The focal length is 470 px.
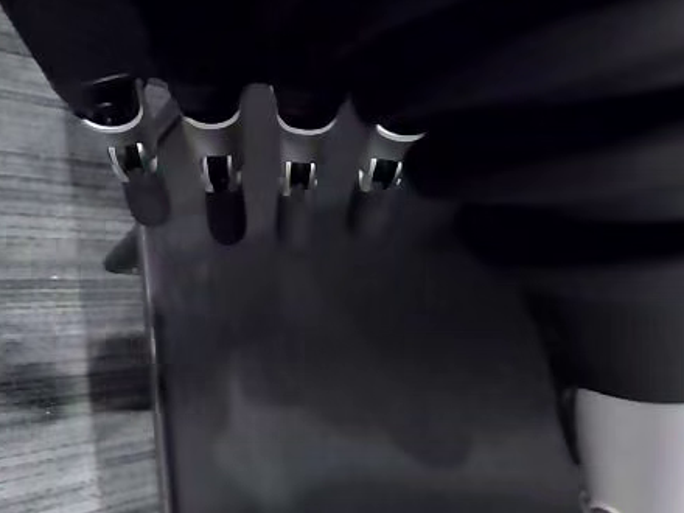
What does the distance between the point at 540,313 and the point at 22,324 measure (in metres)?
0.598

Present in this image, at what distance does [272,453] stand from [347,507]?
62mm

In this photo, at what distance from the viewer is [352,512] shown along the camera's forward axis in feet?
0.685

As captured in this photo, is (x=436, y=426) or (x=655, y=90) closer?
(x=655, y=90)

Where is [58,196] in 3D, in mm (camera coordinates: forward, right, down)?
(552, -340, -72)

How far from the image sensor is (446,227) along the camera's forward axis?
169 millimetres

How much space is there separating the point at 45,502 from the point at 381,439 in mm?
521

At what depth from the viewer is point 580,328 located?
6.7 centimetres

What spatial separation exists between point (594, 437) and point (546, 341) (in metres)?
0.017

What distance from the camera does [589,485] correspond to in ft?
0.255

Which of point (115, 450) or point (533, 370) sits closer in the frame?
point (533, 370)

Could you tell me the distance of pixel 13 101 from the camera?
53.8cm

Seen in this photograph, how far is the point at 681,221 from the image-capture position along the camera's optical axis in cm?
5.5

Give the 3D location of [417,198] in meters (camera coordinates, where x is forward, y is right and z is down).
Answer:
(0.181, 0.028, -0.022)

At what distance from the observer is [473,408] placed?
16.1cm

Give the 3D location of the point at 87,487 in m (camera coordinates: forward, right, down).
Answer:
(0.532, -0.311, 0.281)

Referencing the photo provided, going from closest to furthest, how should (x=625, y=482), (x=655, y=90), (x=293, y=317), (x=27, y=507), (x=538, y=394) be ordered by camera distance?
(x=655, y=90), (x=625, y=482), (x=538, y=394), (x=293, y=317), (x=27, y=507)

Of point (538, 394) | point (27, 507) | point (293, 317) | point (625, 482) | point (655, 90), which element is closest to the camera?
point (655, 90)

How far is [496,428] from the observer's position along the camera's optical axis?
154mm

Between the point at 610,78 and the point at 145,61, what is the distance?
0.064 meters

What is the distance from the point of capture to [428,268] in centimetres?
17.7

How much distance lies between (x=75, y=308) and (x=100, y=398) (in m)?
0.116

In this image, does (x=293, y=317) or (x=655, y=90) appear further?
(x=293, y=317)
